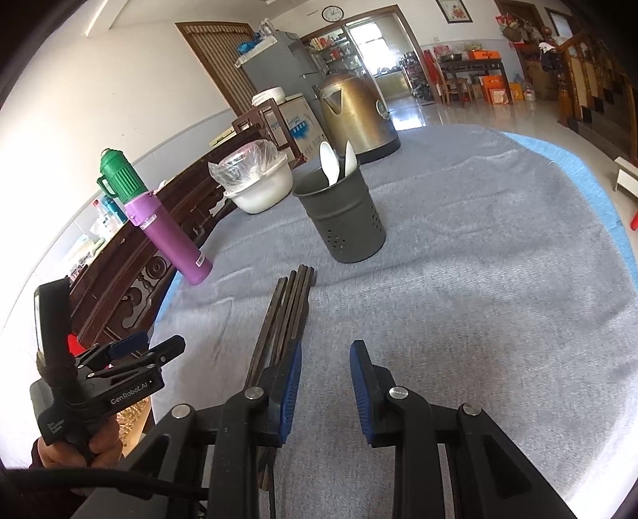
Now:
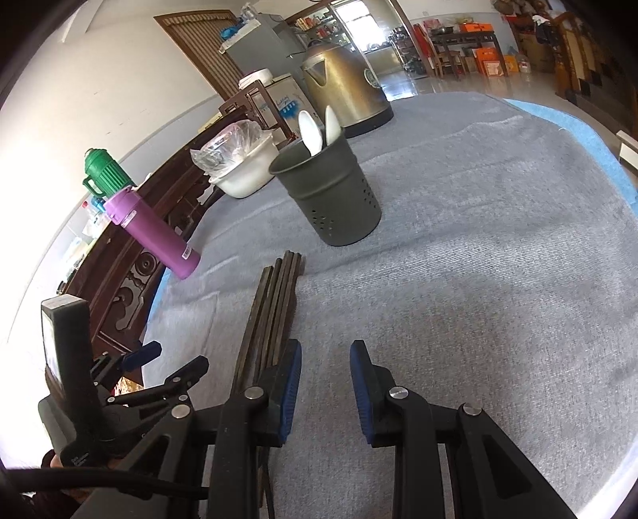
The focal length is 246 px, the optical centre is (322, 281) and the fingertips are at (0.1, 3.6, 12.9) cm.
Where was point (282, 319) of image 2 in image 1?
[296, 323]
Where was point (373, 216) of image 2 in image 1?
[379, 239]
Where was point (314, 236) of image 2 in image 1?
[324, 254]
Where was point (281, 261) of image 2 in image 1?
[295, 273]
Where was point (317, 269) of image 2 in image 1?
[328, 281]
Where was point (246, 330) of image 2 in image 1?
[261, 332]
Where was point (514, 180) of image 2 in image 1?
[503, 210]
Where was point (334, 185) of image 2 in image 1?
[348, 209]
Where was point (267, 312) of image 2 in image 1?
[282, 317]
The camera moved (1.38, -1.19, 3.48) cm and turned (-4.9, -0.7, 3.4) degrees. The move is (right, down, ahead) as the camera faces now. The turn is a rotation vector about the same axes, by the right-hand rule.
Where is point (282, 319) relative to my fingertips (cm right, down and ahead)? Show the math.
Match in image 1: (296, 323)
Lens distortion: small
With the camera's turn undone = (296, 323) rotated by (4.9, 0.7, -3.4) degrees = (301, 303)
Shift in x = 301 - 282 = 19 px
Pixels from centre = 301 - 322 = -21 px
Depth = (focal length * move right - pixels from centre * move ahead) / shift = (246 * 1.38 - (-21) * 3.48) / 19 = (339.48 - (-73.08)) / 19 = 412.56 / 19 = 21.7 cm
Right of the camera = (x - centre x) * depth / focal length = (282 - 322) * 21.7 / 246 = -3.5 cm
Down from the camera = (y - centre y) * depth / focal length = (319 - 281) * 21.7 / 246 = 3.4 cm
From the fingertips = (right, down, depth) - fingertips = (-3.5, 3.4, 21.7) - (0.1, 3.6, 12.9) = (-3.6, -0.2, 8.8) cm
Between the fingers? no
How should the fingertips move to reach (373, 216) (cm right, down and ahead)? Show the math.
Match in image 1: (379, 239)
Lens distortion: small
With the camera's turn undone = (379, 239) rotated by (4.9, 0.7, -3.4) degrees = (380, 213)
Shift in x = 380 - 373 = 7 px, too small to triangulate
Depth: about 23.4 cm
Right of the camera: about 5.1 cm
Down from the camera: about -6.4 cm
From the fingertips = (right, down, depth) - fingertips = (5.1, -6.4, 23.4) - (0.1, 3.6, 12.9) = (5.0, -10.0, 10.5) cm
Between the fingers? no
